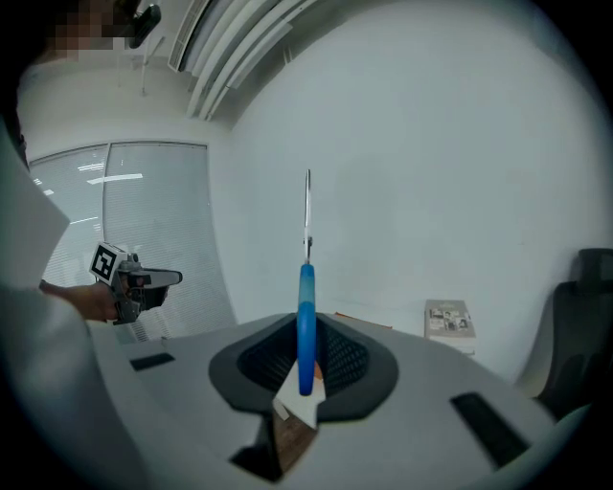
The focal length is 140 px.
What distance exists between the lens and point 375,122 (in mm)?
499

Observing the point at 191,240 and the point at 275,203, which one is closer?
the point at 275,203

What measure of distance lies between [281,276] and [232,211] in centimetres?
101.2

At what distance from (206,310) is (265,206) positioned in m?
1.209

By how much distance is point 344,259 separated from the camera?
0.760 m

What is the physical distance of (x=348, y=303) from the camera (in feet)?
2.542

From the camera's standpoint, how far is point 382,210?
0.580 m

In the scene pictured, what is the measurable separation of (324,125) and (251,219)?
0.997 m

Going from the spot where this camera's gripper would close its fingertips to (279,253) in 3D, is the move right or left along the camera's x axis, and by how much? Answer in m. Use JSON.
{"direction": "left", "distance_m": 0.205}

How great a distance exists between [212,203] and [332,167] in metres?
1.282

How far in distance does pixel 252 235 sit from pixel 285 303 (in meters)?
0.707

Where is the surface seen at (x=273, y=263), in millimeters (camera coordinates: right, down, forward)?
(-275, 176, 1178)

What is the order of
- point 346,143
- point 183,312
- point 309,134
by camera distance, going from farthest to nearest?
point 183,312, point 309,134, point 346,143

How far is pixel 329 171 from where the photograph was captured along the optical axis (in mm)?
712

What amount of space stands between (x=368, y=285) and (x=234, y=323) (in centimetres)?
151.0

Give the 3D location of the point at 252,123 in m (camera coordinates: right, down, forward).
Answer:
(-0.513, -1.127, 1.095)

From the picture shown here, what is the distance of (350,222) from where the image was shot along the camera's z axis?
69.8 cm

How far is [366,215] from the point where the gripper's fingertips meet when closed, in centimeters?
62.6

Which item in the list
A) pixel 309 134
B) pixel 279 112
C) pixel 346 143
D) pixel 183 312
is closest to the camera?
pixel 346 143

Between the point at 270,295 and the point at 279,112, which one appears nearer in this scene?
the point at 279,112

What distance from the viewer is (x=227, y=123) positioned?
138.8cm

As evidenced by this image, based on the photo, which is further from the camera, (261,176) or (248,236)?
(248,236)

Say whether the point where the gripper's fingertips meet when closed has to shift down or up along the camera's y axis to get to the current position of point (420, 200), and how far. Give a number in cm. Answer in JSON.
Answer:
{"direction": "up", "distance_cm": 21.9}

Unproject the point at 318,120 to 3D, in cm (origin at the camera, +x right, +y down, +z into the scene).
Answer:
(6.8, -70.1, 67.9)

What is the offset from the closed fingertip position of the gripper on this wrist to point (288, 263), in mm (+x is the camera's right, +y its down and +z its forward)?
(-124, 103, 947)

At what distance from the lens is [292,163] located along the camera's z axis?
0.867 m

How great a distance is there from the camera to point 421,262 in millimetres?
505
